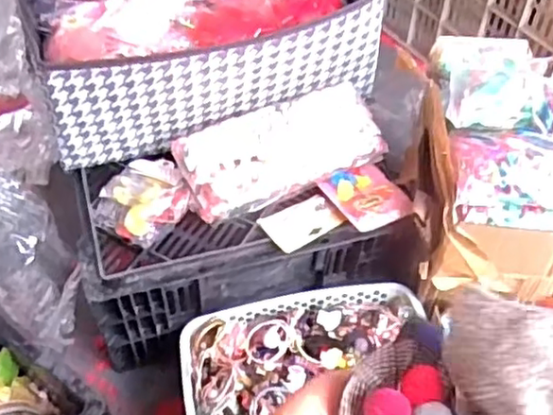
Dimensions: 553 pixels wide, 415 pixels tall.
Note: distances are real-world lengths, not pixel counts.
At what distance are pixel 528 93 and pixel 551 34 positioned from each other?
0.358 metres

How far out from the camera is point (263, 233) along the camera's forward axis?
753 millimetres

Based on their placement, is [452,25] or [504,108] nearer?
[504,108]

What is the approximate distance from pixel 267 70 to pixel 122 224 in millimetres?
238

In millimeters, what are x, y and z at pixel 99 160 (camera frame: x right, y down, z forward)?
(-210, -56, 785)

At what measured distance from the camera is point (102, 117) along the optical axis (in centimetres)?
73.1

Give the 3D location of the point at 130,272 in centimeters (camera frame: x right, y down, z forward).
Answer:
(-15.9, 7.1, 71.9)

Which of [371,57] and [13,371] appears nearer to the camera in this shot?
[13,371]

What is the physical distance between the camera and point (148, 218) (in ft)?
2.364

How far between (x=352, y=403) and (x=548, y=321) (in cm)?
9.4

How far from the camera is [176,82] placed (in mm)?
707

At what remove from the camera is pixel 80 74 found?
0.666 m

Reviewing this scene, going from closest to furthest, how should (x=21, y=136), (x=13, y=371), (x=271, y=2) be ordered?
(x=13, y=371) < (x=271, y=2) < (x=21, y=136)

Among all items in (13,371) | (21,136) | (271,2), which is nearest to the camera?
(13,371)

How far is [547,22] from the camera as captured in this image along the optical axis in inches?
39.07

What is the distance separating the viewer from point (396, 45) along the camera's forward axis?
127.9 cm

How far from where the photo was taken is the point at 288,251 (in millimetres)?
739

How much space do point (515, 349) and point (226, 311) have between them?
56.1 cm

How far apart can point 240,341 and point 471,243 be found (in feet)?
0.936

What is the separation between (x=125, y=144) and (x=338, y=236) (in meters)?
0.274

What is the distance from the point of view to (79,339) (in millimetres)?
842

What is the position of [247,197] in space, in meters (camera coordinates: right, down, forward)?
(-0.032, -0.011, 0.727)

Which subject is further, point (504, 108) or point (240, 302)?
point (240, 302)
